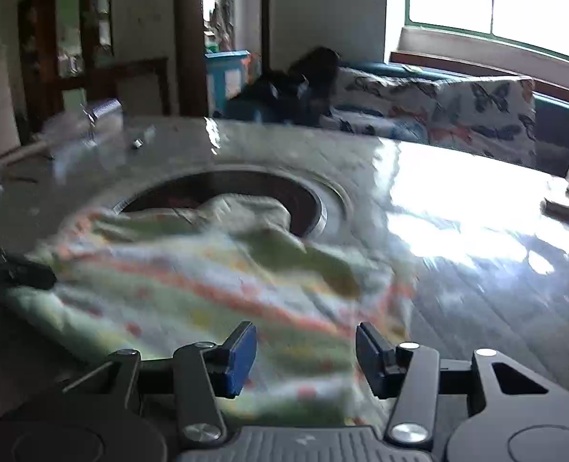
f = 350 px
(1) So how far away from us is pixel (376, 159) in this picture?
Solution: The estimated depth of pixel (376, 159) from the camera is 49.6 centimeters.
(2) What margin of depth does pixel (399, 251) have over pixel (138, 309)?
Solution: The extra depth of pixel (399, 251) over pixel (138, 309) is 8.6 centimeters.
(3) Would pixel (358, 294) be farther from the viewpoint than pixel (315, 409)?
Solution: Yes.
(4) How far back from the lens is pixel (529, 206)?
Solution: From where the picture was taken, pixel (529, 206) is about 37.1 centimeters away.
(5) Camera-to-pixel (96, 71) range?
Solution: Measured from the camera, pixel (96, 71) is 240.0 centimeters away.
(6) What's the 3D distance pixel (529, 206) to pixel (138, 309)?
Solution: A straight line from pixel (529, 206) to pixel (138, 309) would be 44.3 centimeters long.
(7) Between pixel (358, 294) and pixel (96, 71), what's the distance?
Solution: The direct distance between pixel (358, 294) and pixel (96, 71) works out to 302.9 centimeters.
